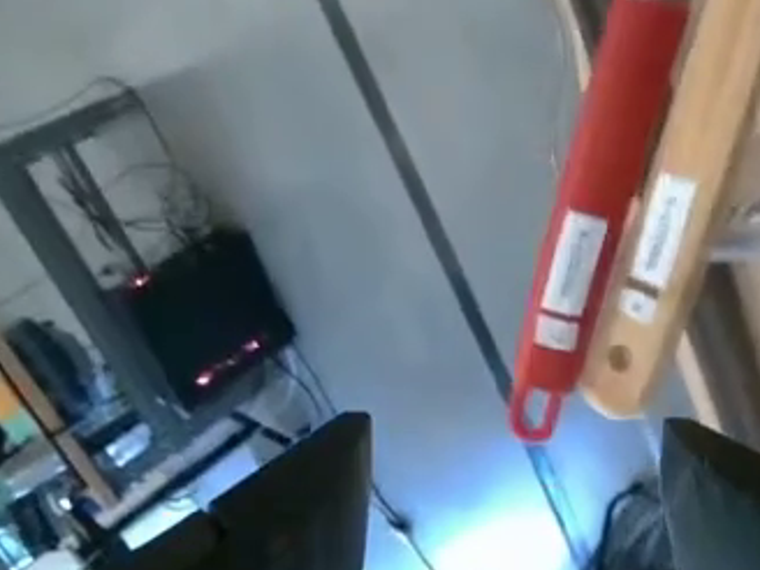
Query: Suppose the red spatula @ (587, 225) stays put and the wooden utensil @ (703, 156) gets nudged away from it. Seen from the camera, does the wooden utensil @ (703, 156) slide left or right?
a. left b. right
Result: b
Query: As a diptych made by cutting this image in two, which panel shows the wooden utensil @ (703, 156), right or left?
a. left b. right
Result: b
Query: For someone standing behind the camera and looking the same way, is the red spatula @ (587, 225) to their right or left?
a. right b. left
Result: a
